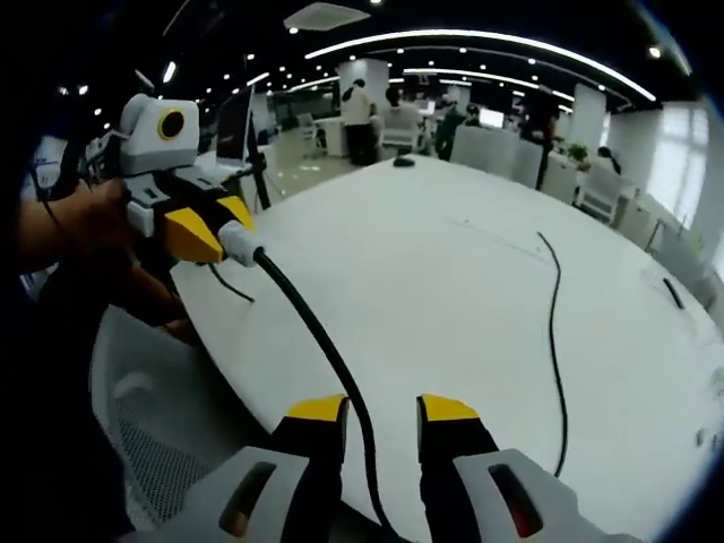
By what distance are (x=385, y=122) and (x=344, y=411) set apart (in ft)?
10.822

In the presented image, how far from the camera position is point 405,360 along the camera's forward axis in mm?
297

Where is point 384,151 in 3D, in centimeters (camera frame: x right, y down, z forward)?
(17.0, -192.9, 317.2)

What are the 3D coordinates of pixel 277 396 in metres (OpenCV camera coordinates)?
(-0.117, 0.143, 0.256)

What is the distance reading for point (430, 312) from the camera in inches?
14.00

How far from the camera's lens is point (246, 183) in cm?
173.6

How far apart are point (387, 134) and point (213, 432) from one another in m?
3.267

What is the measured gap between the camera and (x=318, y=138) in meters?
3.864

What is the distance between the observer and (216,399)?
24.4 cm

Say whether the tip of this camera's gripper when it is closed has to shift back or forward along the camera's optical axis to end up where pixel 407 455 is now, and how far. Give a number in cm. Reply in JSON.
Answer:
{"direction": "forward", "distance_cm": 8.0}

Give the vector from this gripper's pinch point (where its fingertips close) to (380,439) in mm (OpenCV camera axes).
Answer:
(5, 111, 95)

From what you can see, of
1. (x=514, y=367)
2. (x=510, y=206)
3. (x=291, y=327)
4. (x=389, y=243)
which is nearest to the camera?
(x=514, y=367)

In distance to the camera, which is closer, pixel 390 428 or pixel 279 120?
pixel 390 428

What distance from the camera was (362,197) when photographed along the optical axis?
683mm

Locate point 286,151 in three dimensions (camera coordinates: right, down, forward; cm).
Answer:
(-182.3, -277.3, 432.0)

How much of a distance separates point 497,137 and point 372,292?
1.063 meters

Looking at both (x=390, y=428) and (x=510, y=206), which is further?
(x=510, y=206)

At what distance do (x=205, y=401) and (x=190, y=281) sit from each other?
303 millimetres

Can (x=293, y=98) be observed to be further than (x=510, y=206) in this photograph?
Yes

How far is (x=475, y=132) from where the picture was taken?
3.112 feet

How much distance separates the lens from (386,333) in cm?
33.0

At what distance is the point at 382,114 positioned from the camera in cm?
255.4

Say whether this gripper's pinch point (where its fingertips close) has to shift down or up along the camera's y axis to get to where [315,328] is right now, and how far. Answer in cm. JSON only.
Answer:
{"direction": "up", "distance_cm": 3.9}

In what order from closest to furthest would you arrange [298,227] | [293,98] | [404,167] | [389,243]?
[389,243] < [298,227] < [404,167] < [293,98]

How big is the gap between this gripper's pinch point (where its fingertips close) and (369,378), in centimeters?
16.4

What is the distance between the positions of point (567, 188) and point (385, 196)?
3.239 m

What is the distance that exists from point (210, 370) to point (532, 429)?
456mm
